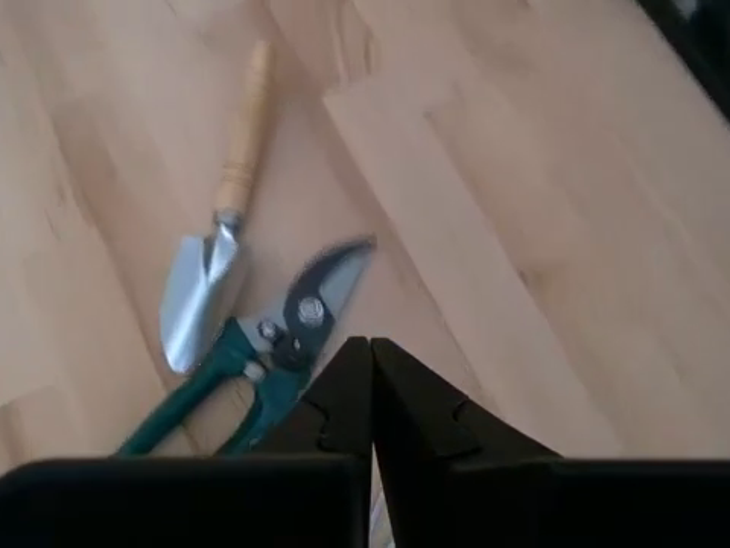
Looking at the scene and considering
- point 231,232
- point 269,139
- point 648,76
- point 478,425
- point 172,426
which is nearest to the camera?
point 478,425

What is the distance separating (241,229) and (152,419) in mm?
102

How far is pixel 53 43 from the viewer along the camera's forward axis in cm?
27.2

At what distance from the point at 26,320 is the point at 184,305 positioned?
0.273ft

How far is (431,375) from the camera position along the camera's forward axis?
0.085m

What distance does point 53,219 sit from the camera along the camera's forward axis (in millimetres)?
248

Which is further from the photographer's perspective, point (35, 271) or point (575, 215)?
point (575, 215)

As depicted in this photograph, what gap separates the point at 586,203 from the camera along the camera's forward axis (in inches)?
10.82

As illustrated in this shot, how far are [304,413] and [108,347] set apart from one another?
20.5 centimetres

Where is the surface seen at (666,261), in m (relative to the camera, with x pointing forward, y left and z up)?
(0.271, -0.158, 0.007)

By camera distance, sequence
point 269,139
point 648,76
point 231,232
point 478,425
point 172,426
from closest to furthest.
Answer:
point 478,425 < point 172,426 < point 231,232 < point 269,139 < point 648,76

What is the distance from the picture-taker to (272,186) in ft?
0.860

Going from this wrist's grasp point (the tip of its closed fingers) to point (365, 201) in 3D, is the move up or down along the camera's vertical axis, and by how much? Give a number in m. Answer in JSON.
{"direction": "up", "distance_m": 0.059}

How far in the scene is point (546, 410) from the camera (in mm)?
247

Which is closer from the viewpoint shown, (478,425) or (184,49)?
(478,425)

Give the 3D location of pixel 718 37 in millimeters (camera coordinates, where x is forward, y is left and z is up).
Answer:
(296, -201, 135)

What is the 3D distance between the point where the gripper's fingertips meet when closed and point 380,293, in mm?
144

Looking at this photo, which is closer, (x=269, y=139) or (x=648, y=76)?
(x=269, y=139)

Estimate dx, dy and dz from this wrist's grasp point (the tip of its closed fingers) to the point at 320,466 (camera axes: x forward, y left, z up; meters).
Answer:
(-0.075, 0.005, 0.006)

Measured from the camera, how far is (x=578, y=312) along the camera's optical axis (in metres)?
0.260

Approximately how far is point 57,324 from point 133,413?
60mm

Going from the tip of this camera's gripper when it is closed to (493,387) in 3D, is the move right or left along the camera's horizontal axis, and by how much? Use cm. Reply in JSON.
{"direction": "right", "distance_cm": 6.1}

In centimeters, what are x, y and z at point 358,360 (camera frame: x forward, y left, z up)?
(9.1, 0.1, -1.6)

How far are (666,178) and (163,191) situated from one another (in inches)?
10.81

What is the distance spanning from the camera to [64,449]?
223mm

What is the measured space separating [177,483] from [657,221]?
299mm

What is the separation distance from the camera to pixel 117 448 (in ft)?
0.736
